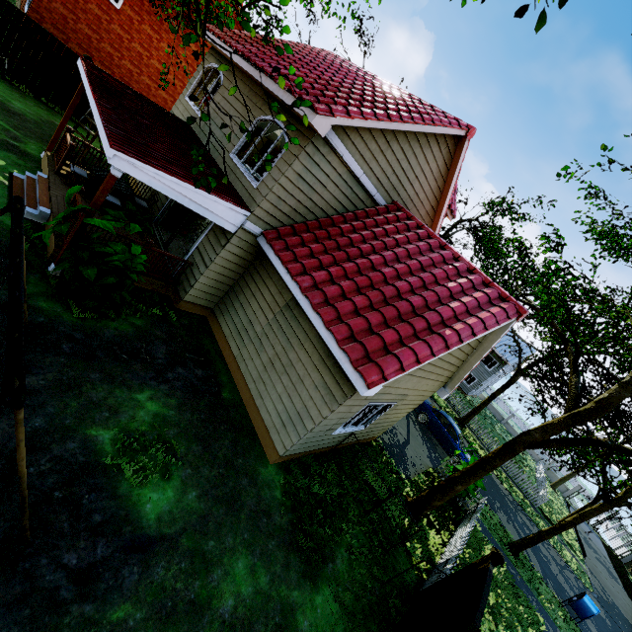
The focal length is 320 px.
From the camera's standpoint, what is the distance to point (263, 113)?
8906 mm

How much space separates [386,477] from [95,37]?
23833 millimetres

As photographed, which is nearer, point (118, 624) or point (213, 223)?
point (118, 624)

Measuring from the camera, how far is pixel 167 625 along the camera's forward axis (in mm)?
4062

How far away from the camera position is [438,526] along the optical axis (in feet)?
36.3

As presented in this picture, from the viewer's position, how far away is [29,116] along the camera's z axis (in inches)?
439

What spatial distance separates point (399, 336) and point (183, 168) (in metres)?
6.26

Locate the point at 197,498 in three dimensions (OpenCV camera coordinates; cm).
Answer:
(-211, 326, 565)

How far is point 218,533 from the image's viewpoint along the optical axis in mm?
5430

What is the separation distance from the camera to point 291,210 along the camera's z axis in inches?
345

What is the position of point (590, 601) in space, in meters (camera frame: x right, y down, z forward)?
(11.92, 12.44, 13.75)

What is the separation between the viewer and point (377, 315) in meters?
7.09

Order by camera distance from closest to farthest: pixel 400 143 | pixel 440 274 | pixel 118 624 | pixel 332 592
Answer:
pixel 118 624
pixel 332 592
pixel 440 274
pixel 400 143

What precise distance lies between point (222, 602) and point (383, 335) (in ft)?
17.0

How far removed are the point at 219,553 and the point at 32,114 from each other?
50.7 ft

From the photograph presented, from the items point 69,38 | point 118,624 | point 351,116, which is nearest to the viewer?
point 118,624

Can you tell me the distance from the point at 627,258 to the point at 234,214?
1230 centimetres

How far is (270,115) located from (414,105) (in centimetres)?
432

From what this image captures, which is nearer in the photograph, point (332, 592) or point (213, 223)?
point (332, 592)

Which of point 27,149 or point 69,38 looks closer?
point 27,149

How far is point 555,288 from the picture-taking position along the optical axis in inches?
291

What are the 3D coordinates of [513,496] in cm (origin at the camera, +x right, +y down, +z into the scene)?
(1373, 1256, 2202)

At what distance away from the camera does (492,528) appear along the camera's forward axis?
49.2 ft
